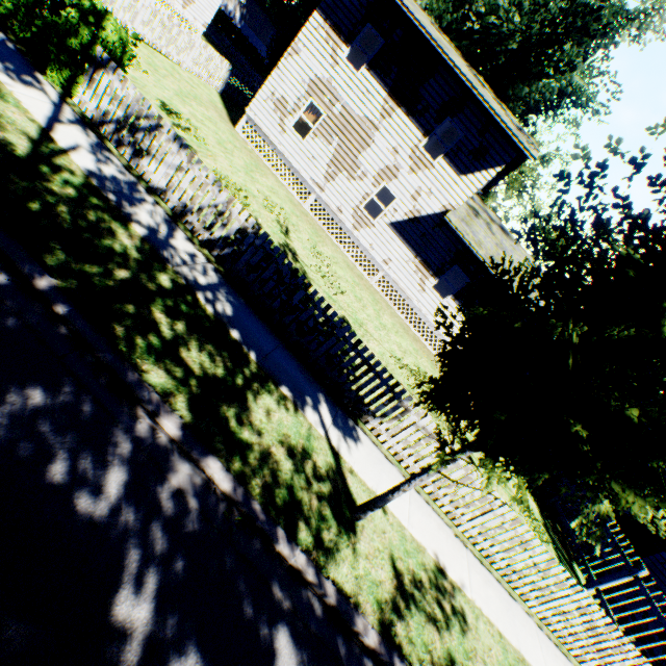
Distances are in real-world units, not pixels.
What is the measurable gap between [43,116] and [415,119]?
13.1 meters

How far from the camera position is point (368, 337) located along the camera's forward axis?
37.3ft

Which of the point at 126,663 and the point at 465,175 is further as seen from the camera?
the point at 465,175

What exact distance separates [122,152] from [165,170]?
1074 millimetres

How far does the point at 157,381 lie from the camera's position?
4.15 m

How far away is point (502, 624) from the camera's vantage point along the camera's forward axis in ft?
20.4

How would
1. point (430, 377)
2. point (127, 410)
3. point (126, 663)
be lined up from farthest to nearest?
point (430, 377) > point (127, 410) > point (126, 663)

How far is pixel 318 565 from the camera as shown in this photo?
4.16 m

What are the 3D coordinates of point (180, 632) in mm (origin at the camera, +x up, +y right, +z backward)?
(-2585, -1317, -2877)

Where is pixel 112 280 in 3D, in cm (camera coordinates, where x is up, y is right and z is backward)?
(73, -307, -465)

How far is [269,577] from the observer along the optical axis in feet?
12.3

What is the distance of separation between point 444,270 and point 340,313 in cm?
723

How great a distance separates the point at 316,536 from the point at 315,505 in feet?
1.35

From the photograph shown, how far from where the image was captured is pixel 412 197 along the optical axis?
15.1 meters

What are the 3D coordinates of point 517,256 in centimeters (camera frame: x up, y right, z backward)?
(397, 959, -1730)

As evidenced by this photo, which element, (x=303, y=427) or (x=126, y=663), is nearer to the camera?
(x=126, y=663)

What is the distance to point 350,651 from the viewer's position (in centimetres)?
388

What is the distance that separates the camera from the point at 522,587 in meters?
7.38

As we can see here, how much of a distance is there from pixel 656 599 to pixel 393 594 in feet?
35.0

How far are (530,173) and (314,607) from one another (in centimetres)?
4597

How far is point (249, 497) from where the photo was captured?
405 centimetres

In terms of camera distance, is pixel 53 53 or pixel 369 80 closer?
pixel 53 53

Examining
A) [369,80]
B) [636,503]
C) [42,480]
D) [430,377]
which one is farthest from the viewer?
[369,80]
